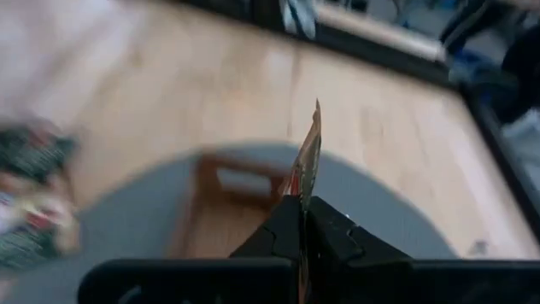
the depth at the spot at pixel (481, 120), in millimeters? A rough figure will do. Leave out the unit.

417

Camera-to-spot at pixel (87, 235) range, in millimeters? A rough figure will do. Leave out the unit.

192

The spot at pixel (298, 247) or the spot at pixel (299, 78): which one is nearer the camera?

spot at pixel (298, 247)

